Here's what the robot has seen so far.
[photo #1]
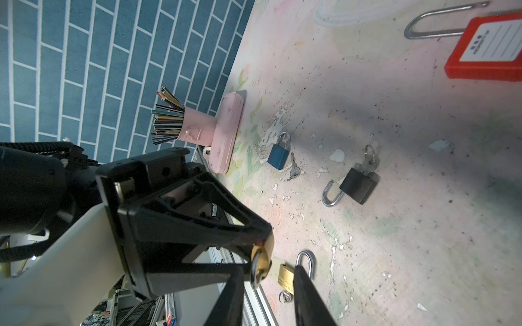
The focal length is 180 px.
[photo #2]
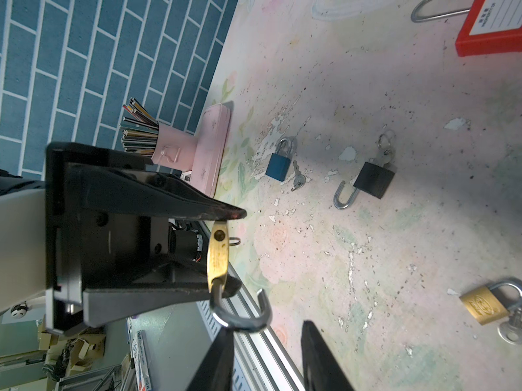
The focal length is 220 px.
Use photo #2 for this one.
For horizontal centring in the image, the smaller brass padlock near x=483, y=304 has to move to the left.
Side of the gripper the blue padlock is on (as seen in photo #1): right
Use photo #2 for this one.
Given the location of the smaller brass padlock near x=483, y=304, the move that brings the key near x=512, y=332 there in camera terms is 0.015 meters left, 0.016 meters up and 0.007 meters forward.
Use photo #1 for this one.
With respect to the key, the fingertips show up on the left side of the frame.
